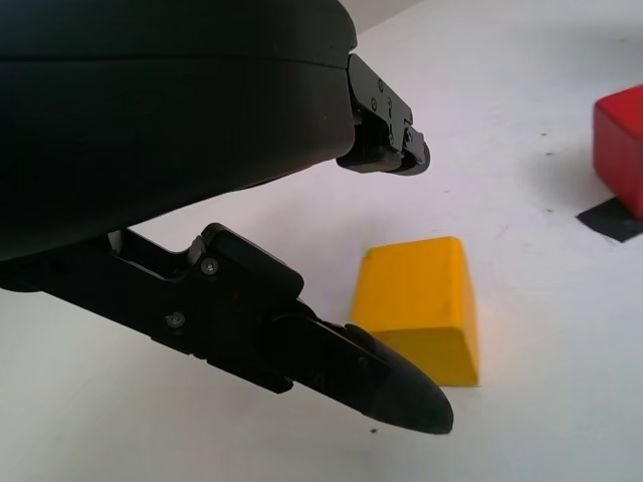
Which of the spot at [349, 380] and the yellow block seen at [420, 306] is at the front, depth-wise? the spot at [349, 380]
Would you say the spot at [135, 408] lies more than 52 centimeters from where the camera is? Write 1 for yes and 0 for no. 0
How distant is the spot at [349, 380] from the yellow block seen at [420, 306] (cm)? 6.8 centimeters
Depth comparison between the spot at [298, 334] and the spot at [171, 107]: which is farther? the spot at [298, 334]
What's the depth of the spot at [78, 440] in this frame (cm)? 24.5 centimeters
